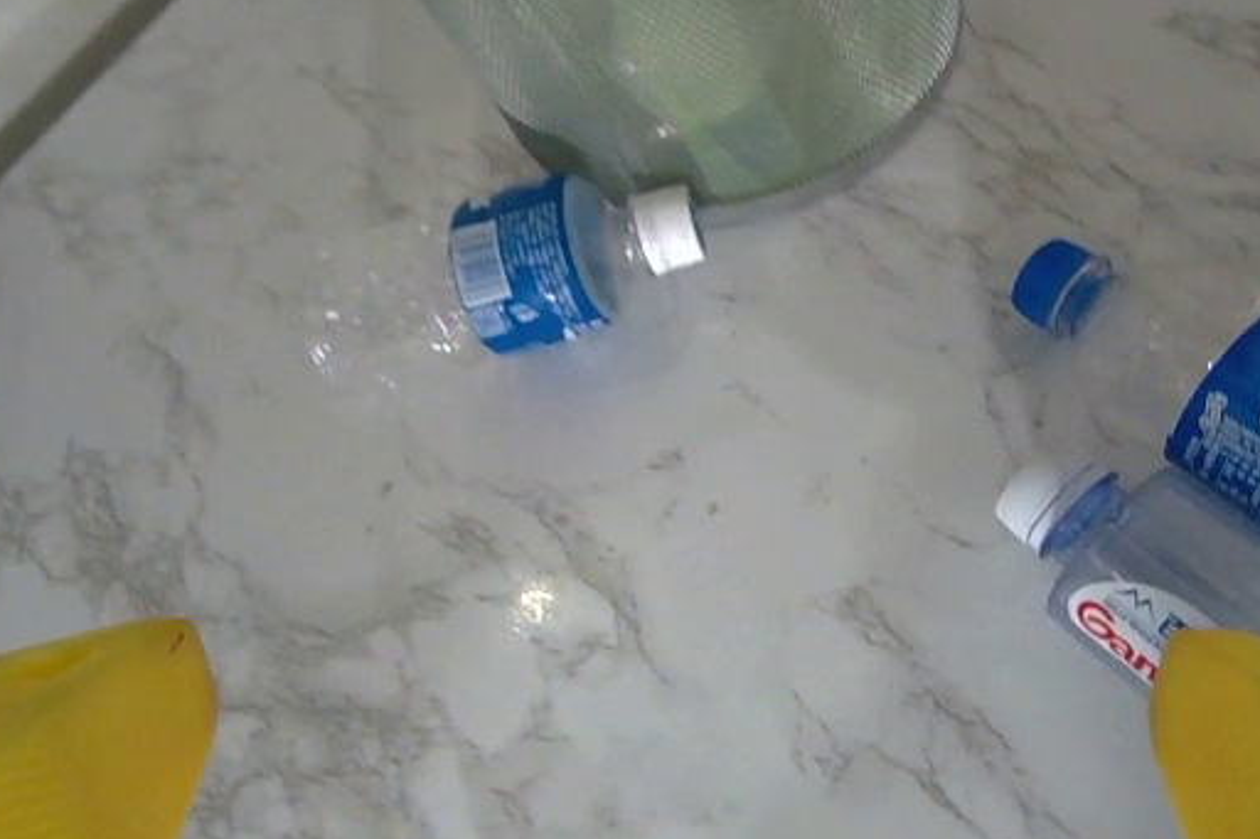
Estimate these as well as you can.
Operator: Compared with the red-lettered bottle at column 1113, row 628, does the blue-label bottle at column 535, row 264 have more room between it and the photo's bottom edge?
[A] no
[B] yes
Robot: [B]
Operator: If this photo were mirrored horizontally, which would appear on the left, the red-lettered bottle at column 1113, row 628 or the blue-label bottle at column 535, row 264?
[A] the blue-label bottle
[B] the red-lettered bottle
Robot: [B]
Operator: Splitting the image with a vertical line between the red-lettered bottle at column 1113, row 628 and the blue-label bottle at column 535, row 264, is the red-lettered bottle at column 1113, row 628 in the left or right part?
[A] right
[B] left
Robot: [A]
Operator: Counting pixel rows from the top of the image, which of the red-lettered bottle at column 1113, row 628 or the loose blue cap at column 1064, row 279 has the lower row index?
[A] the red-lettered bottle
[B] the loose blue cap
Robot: [B]
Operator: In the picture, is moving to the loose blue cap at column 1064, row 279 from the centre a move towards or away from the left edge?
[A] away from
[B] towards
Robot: [A]
